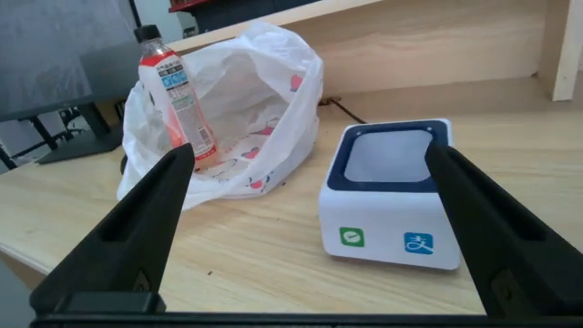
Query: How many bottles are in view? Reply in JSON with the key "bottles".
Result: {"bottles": 1}
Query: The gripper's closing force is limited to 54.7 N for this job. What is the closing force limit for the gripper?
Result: 54.7 N
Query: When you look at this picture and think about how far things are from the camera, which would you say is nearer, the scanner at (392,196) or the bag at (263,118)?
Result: It's the scanner.
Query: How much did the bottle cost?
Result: Can't tell from the photo.
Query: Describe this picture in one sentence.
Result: A robot gripper faces a light wooden desk holding a white plastic bag, a bottle with a dark cap, and a white box-shaped device with a dark blue rim on top.
